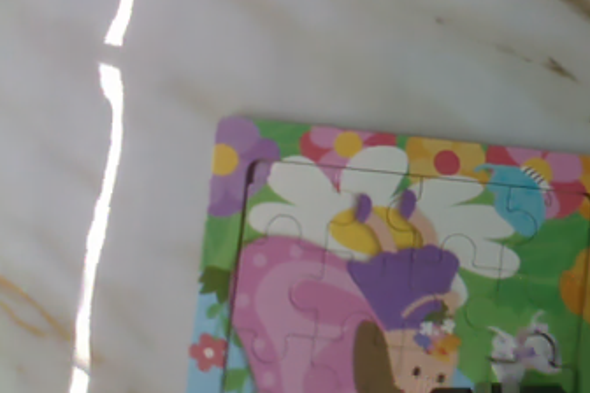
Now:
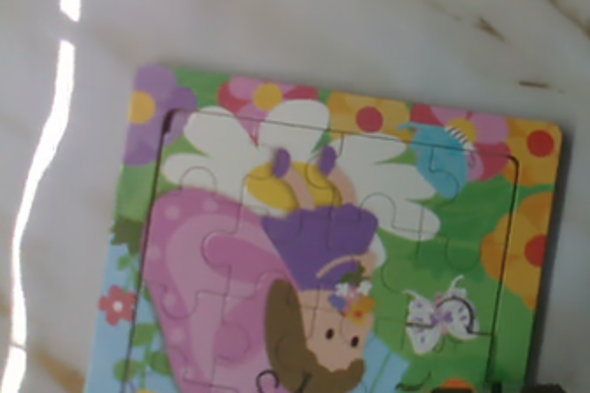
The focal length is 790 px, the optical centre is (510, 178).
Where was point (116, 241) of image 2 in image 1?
[205, 290]
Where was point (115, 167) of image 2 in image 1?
[198, 217]
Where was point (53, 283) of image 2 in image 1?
[143, 332]
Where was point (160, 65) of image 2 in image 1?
[240, 117]
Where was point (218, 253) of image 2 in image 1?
[305, 298]
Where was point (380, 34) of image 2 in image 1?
[452, 78]
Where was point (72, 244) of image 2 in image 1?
[160, 294]
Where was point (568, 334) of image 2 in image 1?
out of view
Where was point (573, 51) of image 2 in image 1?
out of view
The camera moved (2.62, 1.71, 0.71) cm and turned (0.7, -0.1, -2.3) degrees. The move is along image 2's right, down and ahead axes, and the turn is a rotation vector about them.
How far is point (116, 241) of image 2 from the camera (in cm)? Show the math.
Match in image 1: (205, 290)
Lens distortion: small
Corrected for the turn = (205, 290) rotated by (-0.7, 0.1, 2.3) degrees = (202, 287)
Shift in x = 202 - 116 = 86 px
Pixels from centre = 202 - 510 = -308 px
Depth = (focal length * move right - pixels from centre * move ahead) / shift = (790 * 2.62 - (-308) * 0.71) / 86 = (2069.8 - (-218.68)) / 86 = 2288.48 / 86 = 26.6 cm
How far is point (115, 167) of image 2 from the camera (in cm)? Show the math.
Match in image 1: (198, 217)
Lens distortion: small
Corrected for the turn = (198, 217) rotated by (-0.7, 0.1, 2.3) degrees = (198, 214)
Shift in x = 198 - 115 = 83 px
Pixels from centre = 198 - 510 = -312 px
Depth = (focal length * move right - pixels from centre * move ahead) / shift = (790 * 2.62 - (-312) * 0.71) / 83 = (2069.8 - (-221.52)) / 83 = 2291.32 / 83 = 27.6 cm
